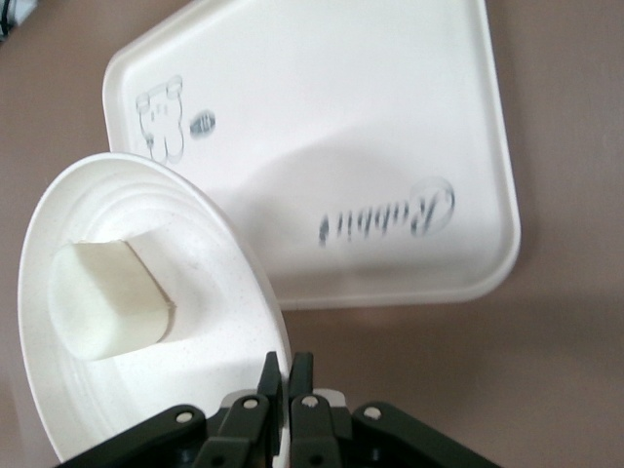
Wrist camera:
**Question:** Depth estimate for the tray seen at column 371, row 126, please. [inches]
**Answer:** 8.6 inches

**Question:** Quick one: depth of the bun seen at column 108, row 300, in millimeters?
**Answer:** 167 millimeters

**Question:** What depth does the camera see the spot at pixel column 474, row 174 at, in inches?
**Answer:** 7.6 inches

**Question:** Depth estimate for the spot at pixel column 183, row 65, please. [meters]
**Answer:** 0.290 meters

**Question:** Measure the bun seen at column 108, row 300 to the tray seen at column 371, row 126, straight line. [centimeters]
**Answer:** 16.4 centimeters

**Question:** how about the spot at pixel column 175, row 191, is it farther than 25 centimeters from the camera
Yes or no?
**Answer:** No

